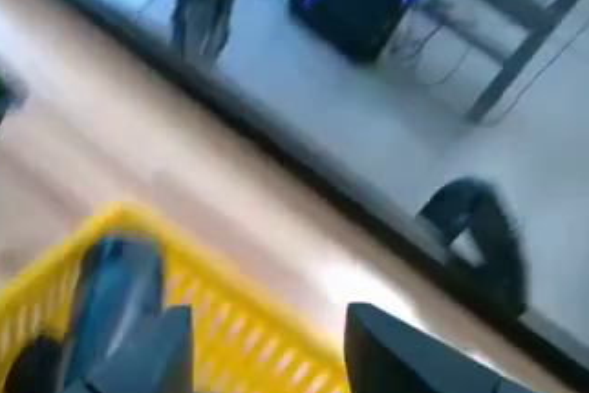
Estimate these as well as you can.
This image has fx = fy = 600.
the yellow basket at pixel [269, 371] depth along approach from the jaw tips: 8.7 cm.
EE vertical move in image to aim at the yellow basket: Down.
